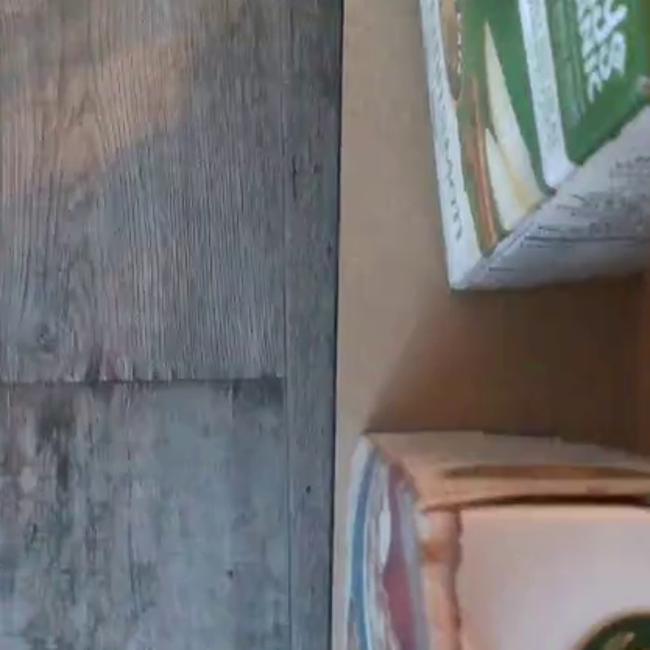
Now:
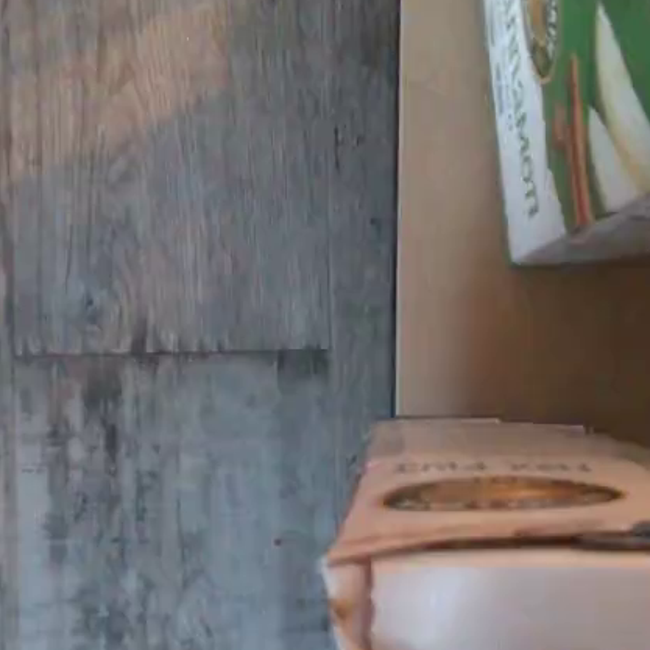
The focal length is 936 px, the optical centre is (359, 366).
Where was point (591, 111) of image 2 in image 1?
[486, 131]
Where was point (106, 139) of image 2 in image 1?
[65, 169]
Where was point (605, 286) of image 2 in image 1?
[547, 314]
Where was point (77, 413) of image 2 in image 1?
[29, 442]
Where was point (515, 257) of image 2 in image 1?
[452, 281]
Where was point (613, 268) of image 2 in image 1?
[554, 296]
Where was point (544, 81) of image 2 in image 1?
[457, 103]
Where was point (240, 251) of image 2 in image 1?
[197, 280]
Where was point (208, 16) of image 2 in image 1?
[167, 48]
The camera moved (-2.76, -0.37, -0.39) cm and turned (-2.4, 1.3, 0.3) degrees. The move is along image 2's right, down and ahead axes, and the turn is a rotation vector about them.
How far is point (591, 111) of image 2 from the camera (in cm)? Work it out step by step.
Same point in image 1: (486, 131)
Lens distortion: small
With the camera's turn undone = (486, 131) rotated by (2.4, -1.3, -0.3) degrees = (464, 89)
Shift in x = 464 - 591 = -127 px
Pixels from centre = 464 - 359 = 105 px
Depth = (focal length · move right - pixels from centre · move ahead) / shift = (936 · (-2.76) - 105 · (-0.39)) / (-127) = (-2583.36 - (-40.95)) / (-127) = -2542.41 / (-127) = 20.0 cm
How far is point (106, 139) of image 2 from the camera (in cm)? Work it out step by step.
Same point in image 1: (65, 169)
Lens distortion: small
With the camera's turn undone = (65, 169) rotated by (2.4, -1.3, -0.3) degrees = (37, 128)
Shift in x = 37 - 106 = -69 px
Pixels from centre = 37 - 359 = -322 px
Depth = (focal length · move right - pixels from centre · move ahead) / shift = (936 · (-2.76) - (-322) · (-0.39)) / (-69) = (-2583.36 - 125.58) / (-69) = -2708.94 / (-69) = 39.3 cm
